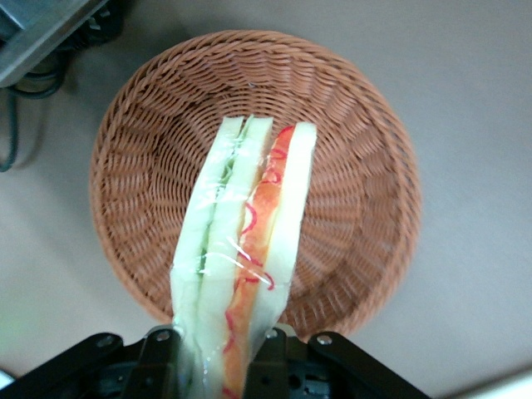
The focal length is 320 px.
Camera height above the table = 12.5 in.
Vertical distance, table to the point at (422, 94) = 0.0 in.
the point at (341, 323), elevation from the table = 2.3 in.
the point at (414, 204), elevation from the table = 2.3 in.
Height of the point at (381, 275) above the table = 2.1 in.
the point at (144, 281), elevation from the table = 1.8 in.
